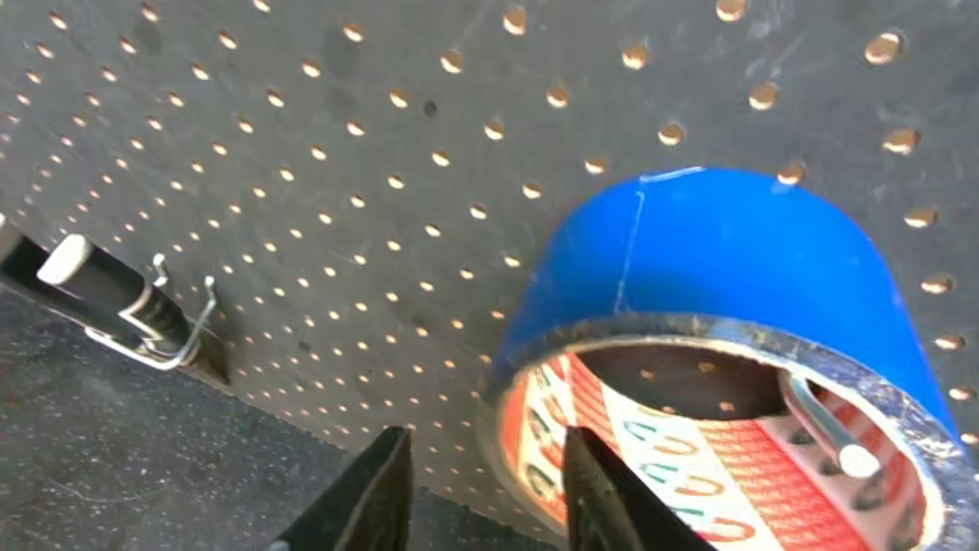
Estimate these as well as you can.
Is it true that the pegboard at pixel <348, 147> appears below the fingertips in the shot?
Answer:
nope
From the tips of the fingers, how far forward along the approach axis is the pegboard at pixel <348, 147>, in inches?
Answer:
3.0
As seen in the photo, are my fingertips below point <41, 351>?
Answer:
yep
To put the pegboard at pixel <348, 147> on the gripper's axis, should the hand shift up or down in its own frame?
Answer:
up
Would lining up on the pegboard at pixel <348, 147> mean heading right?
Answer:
nope
